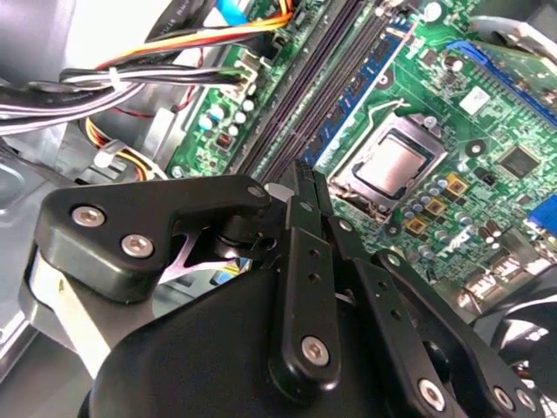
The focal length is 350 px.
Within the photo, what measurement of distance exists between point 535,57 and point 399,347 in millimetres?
116

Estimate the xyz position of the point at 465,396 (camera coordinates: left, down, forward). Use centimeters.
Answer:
(-4.7, 4.8, 8.5)

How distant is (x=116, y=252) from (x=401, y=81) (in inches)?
7.02

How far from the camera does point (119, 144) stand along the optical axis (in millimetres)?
205

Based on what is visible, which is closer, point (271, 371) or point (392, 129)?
point (271, 371)

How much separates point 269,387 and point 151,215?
4.8 centimetres

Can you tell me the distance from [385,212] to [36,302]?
20.4 centimetres

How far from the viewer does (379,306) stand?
0.09m

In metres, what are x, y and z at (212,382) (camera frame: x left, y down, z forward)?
(0.011, 0.030, 0.059)

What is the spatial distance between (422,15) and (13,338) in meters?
0.25

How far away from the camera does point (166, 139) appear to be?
227mm

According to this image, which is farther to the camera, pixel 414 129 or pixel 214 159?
pixel 214 159

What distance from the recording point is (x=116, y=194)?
0.279 ft

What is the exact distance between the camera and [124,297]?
72mm

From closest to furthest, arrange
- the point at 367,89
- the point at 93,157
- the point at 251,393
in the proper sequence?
the point at 251,393 → the point at 367,89 → the point at 93,157

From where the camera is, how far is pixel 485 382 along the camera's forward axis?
0.08 m

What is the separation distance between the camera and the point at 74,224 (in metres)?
0.07

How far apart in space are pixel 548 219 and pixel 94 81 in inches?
10.87

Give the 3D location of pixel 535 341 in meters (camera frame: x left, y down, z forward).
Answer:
(-0.141, 0.074, 0.186)

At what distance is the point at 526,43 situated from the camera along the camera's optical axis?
127mm

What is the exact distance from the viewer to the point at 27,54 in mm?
209

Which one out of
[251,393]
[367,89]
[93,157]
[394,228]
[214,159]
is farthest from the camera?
[394,228]

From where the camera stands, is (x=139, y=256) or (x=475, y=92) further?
(x=475, y=92)
